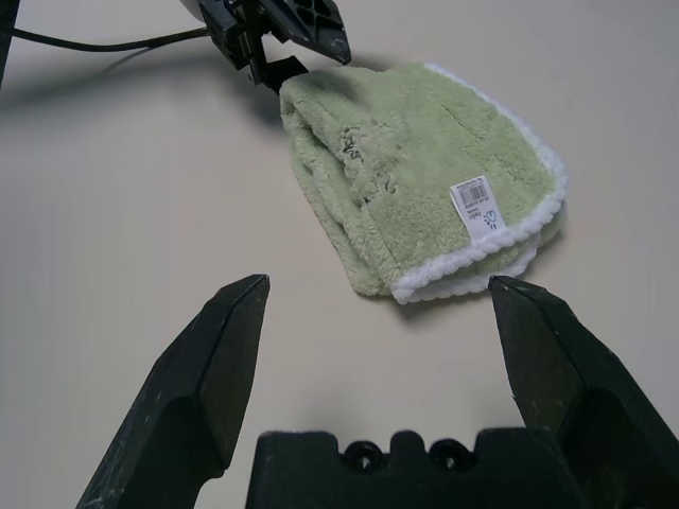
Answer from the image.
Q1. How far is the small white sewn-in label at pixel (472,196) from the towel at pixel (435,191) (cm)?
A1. 2.0 cm.

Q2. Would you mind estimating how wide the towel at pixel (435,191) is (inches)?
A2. 5.8 in.

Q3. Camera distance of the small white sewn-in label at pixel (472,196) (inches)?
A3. 8.5 in.

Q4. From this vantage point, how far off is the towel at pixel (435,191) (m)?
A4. 0.216 m.

